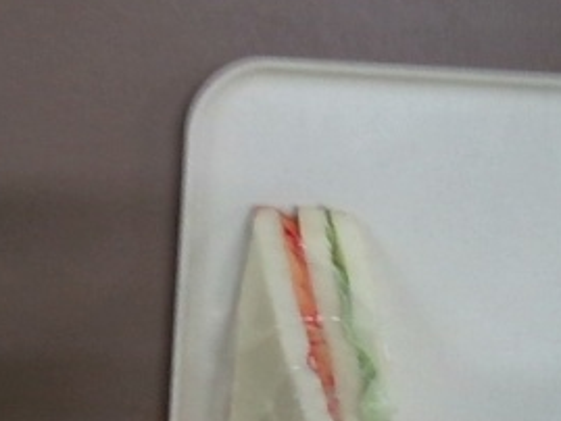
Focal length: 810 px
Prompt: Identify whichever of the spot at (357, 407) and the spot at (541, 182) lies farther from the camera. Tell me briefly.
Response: I think the spot at (541, 182).

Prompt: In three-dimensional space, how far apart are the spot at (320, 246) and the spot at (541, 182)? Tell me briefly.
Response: It comes to 0.109 m.

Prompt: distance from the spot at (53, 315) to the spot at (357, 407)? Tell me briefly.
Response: Around 0.153 m.

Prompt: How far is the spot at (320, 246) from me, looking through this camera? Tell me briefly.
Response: Around 0.374 m.

